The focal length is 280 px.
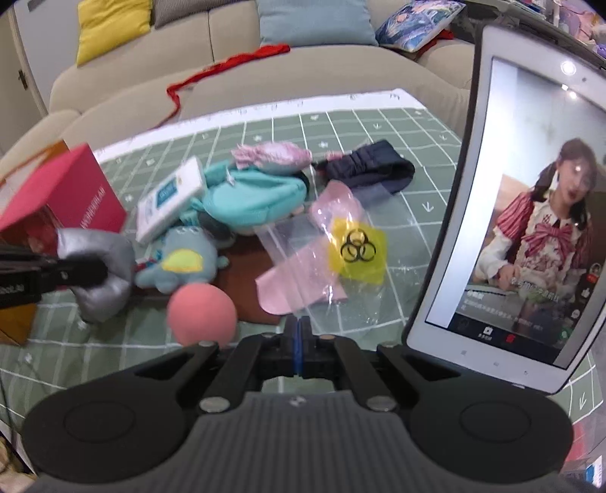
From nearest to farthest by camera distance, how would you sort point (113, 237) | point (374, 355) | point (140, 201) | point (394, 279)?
point (374, 355), point (113, 237), point (394, 279), point (140, 201)

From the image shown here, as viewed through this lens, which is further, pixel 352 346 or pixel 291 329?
pixel 291 329

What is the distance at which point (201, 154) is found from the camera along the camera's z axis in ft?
1.30

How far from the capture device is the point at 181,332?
0.17 metres

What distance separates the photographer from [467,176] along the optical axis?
12.4cm

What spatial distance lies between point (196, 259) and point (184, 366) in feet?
0.49

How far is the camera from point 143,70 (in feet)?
2.98

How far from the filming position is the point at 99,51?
80.9cm

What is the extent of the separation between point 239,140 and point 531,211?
1.291ft

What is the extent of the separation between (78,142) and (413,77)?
3.202 ft

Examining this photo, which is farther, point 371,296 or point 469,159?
point 371,296

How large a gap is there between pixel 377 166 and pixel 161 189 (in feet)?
0.79

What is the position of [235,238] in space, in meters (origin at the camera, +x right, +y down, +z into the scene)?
(-0.059, -0.016, 0.263)

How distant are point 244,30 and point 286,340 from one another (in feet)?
4.03

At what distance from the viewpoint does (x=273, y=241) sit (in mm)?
241

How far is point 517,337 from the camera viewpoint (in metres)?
0.13

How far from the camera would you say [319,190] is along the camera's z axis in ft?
0.99

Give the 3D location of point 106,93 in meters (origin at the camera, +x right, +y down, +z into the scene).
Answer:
(-0.889, -0.750, 0.929)

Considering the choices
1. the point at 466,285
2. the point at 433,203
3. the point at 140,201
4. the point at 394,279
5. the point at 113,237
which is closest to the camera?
the point at 466,285

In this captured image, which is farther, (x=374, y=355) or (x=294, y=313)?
(x=294, y=313)

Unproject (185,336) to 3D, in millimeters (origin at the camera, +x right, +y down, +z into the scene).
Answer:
(-75, 53, 171)

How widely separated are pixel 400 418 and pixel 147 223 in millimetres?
297

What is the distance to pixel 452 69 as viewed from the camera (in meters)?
0.60
